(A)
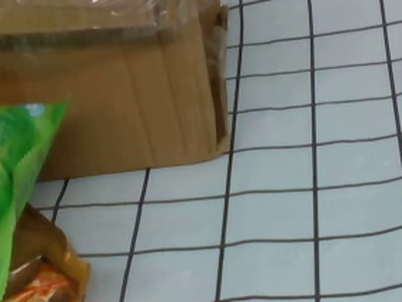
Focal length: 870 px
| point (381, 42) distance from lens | 58 centimetres |
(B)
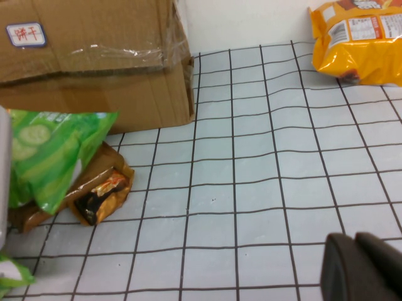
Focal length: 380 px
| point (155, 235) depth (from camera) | 37 centimetres |
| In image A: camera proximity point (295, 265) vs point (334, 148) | point (295, 265) |
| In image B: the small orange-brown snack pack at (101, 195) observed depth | 39 centimetres |
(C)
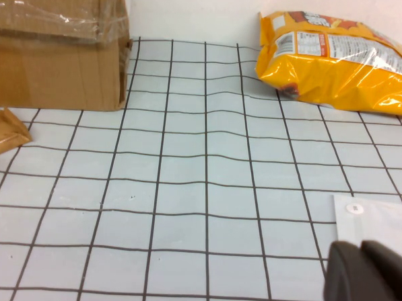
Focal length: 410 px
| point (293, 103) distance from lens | 54 centimetres |
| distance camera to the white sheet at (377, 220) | 39 centimetres |
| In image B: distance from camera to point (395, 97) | 48 centimetres |
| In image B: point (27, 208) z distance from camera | 40 centimetres |
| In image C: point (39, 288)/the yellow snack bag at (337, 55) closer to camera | point (39, 288) |
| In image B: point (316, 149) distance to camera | 43 centimetres |
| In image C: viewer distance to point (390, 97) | 51 centimetres |
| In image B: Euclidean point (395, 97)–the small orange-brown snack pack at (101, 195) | 38 centimetres |
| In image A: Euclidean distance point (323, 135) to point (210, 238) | 10 centimetres |
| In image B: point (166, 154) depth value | 46 centimetres |
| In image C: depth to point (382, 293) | 9 centimetres |
